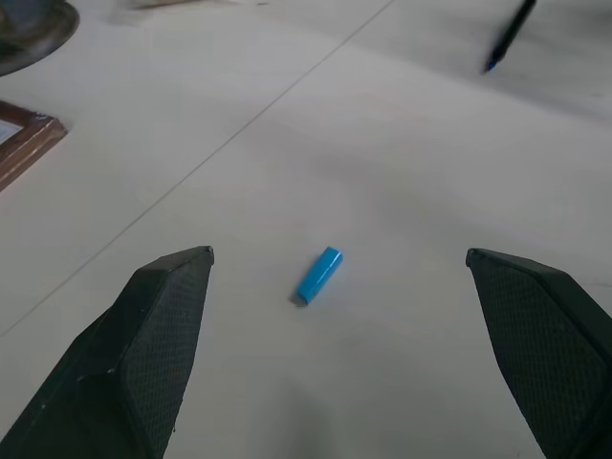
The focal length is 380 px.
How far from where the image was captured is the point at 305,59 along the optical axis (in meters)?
0.336

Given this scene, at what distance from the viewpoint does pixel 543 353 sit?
2.78 inches

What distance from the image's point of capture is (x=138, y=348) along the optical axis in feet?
0.199

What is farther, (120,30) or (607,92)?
(120,30)

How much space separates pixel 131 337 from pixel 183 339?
2.0cm

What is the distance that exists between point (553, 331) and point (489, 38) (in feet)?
1.056

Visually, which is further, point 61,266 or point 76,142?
point 76,142

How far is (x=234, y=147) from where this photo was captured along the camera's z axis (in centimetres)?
28.5

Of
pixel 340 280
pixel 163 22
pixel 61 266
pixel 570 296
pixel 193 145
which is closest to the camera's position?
pixel 570 296

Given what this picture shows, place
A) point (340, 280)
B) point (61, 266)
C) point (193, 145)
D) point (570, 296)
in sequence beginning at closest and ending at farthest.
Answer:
point (570, 296) < point (340, 280) < point (61, 266) < point (193, 145)

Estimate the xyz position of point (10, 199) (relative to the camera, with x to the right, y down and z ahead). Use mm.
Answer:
(-234, -28, 294)

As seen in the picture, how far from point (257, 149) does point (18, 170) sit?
200 millimetres

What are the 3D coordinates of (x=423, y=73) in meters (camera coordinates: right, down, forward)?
(0.094, -0.129, 0.300)

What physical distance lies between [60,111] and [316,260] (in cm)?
29.9

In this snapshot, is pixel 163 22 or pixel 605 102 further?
pixel 163 22

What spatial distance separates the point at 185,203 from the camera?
261 millimetres

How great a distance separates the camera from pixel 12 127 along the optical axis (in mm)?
332

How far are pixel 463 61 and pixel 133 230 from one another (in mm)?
283

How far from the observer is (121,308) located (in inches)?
2.58

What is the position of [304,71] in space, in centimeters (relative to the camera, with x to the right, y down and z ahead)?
(-0.1, -14.2, 32.7)

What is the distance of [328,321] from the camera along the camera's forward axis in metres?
0.195

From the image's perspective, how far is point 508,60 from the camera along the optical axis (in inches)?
11.50
